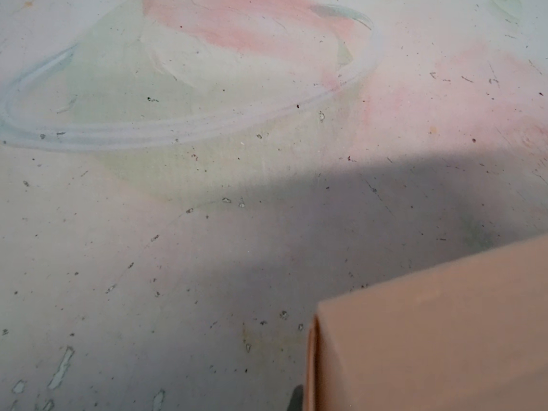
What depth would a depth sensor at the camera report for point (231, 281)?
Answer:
17.8 cm
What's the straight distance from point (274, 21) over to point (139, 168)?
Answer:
15.1 cm
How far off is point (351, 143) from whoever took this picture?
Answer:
21.8 cm
